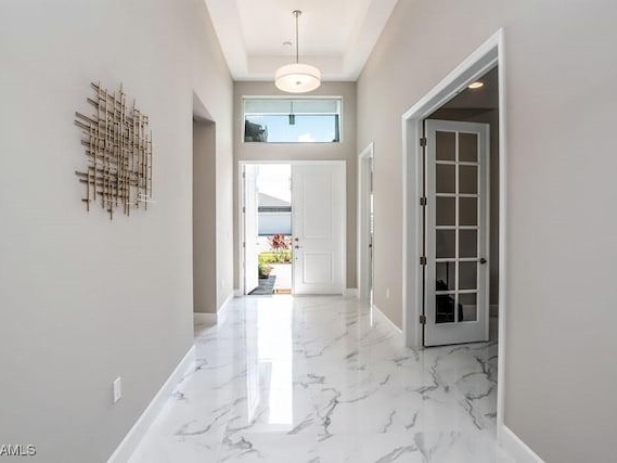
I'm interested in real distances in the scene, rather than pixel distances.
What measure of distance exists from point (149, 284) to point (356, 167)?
4432 mm

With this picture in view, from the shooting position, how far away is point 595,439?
4.84 feet

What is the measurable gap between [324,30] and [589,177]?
4.35 meters

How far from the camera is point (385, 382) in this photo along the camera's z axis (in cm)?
295

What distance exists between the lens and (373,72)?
196 inches

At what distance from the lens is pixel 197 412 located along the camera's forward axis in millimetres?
2471

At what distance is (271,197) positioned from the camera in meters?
11.9

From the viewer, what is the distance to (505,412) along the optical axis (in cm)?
205

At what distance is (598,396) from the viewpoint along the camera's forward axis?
147 cm

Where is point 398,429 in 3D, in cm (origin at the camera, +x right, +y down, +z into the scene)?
(55, 121, 227)

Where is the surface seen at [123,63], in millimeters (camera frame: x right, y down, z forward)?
(-980, -888, 1954)

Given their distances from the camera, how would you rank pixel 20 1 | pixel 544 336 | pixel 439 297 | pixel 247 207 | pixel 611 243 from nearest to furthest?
pixel 20 1 → pixel 611 243 → pixel 544 336 → pixel 439 297 → pixel 247 207

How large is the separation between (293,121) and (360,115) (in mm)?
1133

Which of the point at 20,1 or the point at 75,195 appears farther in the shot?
the point at 75,195

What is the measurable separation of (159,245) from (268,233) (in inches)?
373

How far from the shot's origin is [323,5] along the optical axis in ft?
14.2

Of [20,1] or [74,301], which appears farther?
[74,301]

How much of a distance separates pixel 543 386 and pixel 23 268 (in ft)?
7.22

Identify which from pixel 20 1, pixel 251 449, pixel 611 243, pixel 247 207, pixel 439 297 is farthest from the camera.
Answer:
pixel 247 207

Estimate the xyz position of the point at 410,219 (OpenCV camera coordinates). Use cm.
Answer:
(101, -12, 366)

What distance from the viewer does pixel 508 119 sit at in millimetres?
1999

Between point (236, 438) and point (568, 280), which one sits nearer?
point (568, 280)

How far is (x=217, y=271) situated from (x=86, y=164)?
3175 mm
